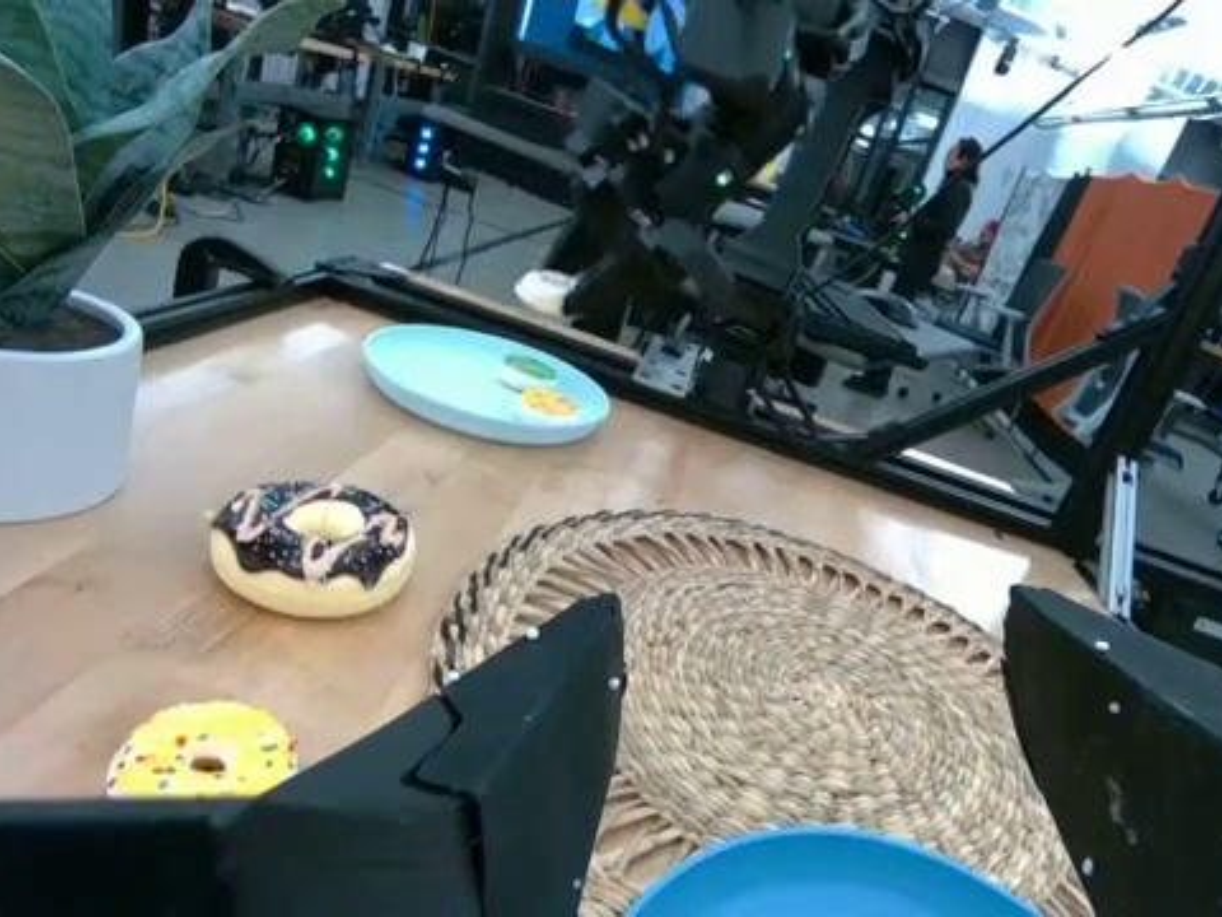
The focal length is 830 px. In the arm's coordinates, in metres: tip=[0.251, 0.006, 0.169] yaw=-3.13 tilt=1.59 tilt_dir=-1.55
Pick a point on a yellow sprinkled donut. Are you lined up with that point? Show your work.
Yellow sprinkled donut: at (212, 750)
Where the gripper would land, going straight down: below the image
Error right in the image ≈ -0.126 m
Error up in the image ≈ 0.114 m
Image right, in the arm's axes = (cos(yaw), sin(yaw)) = (cos(-3.13), sin(-3.13)) = (-1.000, -0.012)
Image up, in the arm's axes = (-sin(yaw), cos(yaw)) = (0.012, -1.000)
Move = error right * image right + error up * image up = -0.126 * (-1.000, -0.012) + 0.114 * (0.012, -1.000) = (0.127, -0.112) m
Goal = tip + move = (0.251, 0.006) + (0.127, -0.112) = (0.378, -0.106) m
Distance to move = sqrt(0.127^2 + (-0.112)^2) = 0.169 m
Lined up (within 0.02 m)? 0.169 >= 0.02, so no
